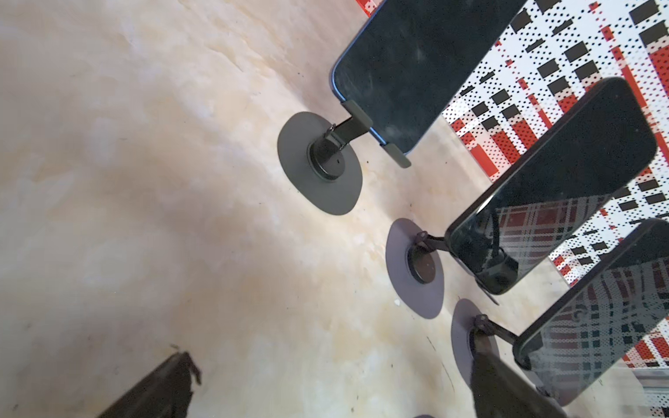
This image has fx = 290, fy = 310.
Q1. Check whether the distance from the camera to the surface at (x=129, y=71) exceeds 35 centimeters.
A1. No.

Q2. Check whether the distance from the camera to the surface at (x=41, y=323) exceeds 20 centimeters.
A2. No.

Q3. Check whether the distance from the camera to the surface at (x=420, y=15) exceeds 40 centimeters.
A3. No.

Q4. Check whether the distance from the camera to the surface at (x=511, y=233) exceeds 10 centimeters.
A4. Yes.

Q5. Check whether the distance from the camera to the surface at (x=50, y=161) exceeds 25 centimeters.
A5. No.

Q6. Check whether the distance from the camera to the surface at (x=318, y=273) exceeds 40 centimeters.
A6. No.

